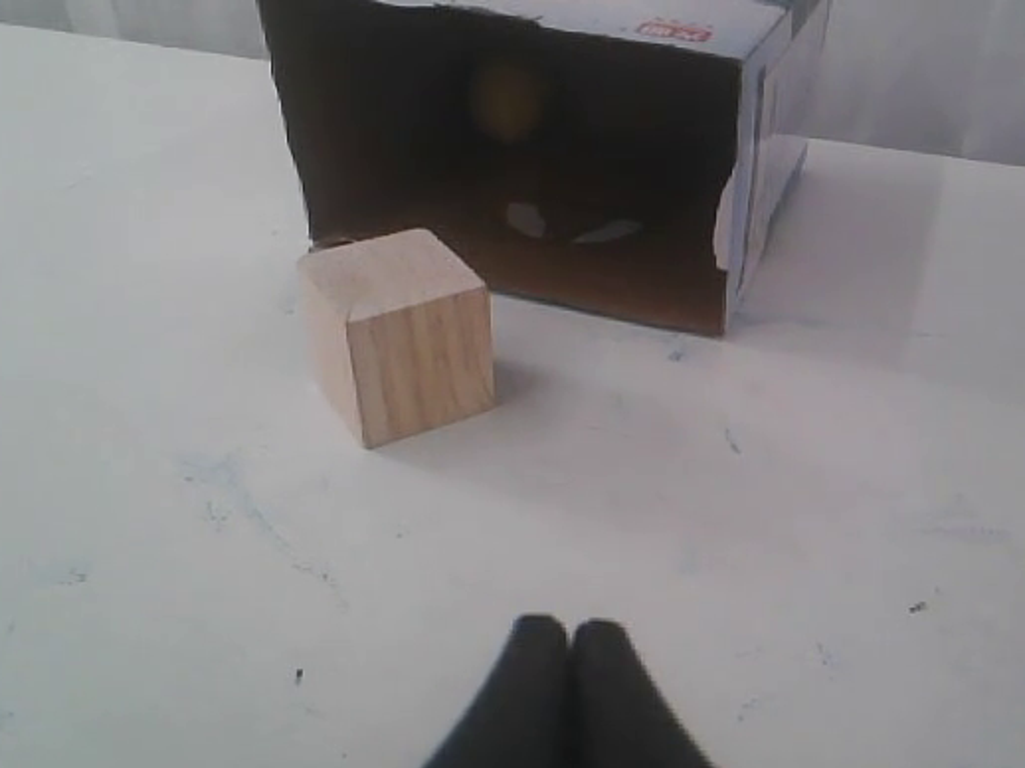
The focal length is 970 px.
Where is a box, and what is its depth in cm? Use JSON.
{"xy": [533, 161], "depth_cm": 45.9}
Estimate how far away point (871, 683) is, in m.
0.31
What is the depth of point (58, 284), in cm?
50.2
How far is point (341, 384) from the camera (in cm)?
39.6
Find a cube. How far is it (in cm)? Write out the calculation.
Pixel: (400, 333)
Edge pixels: (380, 238), (422, 431)
Size in the image = √((422 − 380)² + (431 − 238)²) = 198 px
True size ≈ 8.4 cm
Depth = focal length × true size ÷ size in the image = 970 × 8.4 ÷ 198 = 41.2 cm
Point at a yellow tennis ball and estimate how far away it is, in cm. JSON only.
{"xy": [509, 94], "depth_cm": 44.3}
